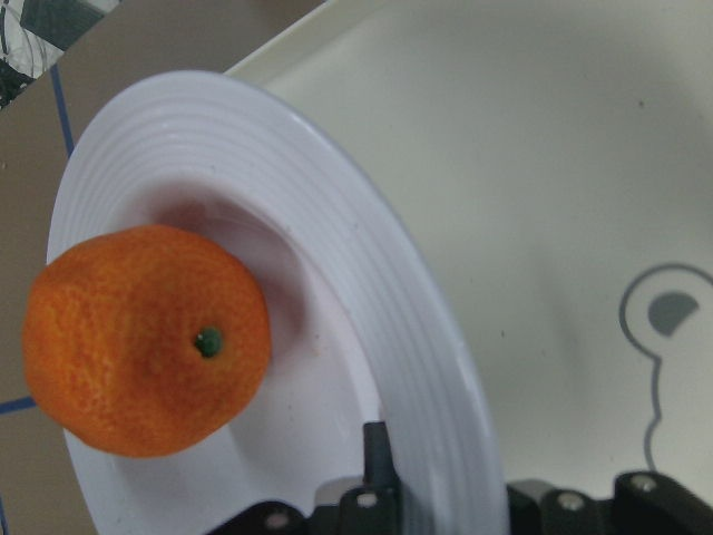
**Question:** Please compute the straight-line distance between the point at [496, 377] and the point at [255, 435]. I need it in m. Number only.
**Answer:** 0.106

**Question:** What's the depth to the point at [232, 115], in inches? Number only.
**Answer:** 5.2

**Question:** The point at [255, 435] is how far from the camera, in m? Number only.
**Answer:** 0.185

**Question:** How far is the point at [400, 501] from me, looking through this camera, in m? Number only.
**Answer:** 0.116

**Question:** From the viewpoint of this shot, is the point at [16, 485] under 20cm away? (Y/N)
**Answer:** N

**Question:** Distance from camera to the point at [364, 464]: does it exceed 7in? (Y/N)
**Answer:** N

